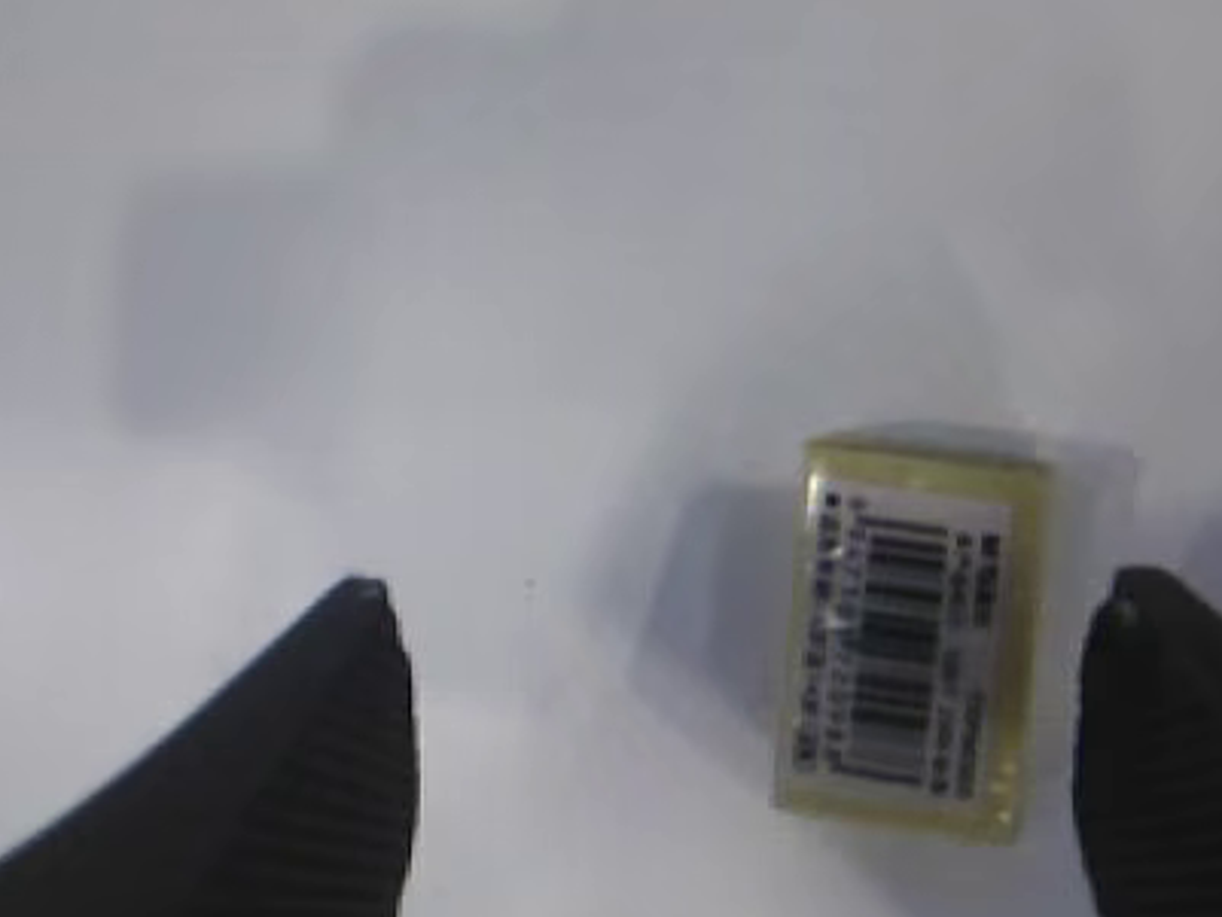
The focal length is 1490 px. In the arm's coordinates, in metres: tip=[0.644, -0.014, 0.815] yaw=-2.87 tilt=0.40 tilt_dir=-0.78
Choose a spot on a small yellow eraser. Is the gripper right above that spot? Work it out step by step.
Small yellow eraser: pixel (909, 616)
Where the gripper would land: (772, 553)
Error right in the picture ≈ 0.013 m
Error up in the picture ≈ -0.001 m
Picture right, in the arm's axes = (cos(yaw), sin(yaw)) = (cos(-2.87), sin(-2.87)) = (-0.963, -0.268)
Picture up, in the arm's axes = (-sin(yaw), cos(yaw)) = (0.268, -0.963)
Move = error right × picture right + error up × picture up = 0.013 × (-0.963, -0.268) + (-0.001) × (0.268, -0.963) = (-0.013, -0.003) m
New position = tip + move = (0.644, -0.014) + (-0.013, -0.003) = (0.631, -0.017) m
Distance to move = √((-0.013)² + (-0.003)²) = 0.013 m
Lined up (within 0.02 m)? 0.013 < 0.02, so yes
